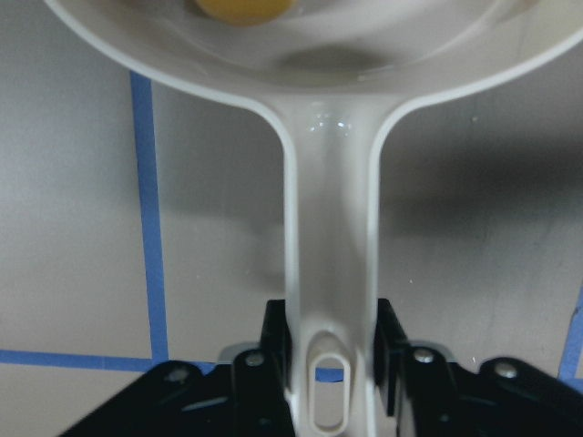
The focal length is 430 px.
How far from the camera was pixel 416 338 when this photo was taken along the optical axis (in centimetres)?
24.2

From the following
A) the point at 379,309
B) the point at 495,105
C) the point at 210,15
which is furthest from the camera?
the point at 495,105

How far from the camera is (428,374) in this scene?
3.95 inches

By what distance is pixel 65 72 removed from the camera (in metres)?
0.203

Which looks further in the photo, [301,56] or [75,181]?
[75,181]

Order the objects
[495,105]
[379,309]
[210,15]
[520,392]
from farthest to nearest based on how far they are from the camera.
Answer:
[495,105] > [210,15] > [379,309] > [520,392]

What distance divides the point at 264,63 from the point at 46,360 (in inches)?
8.45

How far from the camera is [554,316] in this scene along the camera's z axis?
9.26 inches

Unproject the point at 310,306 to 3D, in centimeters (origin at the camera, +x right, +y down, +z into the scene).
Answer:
(0.4, 3.2, 15.2)

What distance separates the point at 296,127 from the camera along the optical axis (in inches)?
5.76

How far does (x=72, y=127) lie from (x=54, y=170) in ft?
0.084

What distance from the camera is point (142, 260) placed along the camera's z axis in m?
0.231

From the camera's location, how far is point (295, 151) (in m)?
0.145

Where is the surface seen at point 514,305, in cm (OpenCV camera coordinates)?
(11.8, 4.8, 23.4)

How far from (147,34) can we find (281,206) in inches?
3.90

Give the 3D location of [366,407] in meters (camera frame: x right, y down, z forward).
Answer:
(0.023, 0.064, 0.144)

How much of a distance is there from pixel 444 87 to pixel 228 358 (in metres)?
0.109

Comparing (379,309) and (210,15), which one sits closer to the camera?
(379,309)

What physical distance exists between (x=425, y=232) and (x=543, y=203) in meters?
0.060

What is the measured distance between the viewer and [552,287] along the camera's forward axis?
230 millimetres

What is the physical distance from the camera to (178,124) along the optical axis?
20.9 centimetres

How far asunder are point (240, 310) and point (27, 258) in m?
0.120
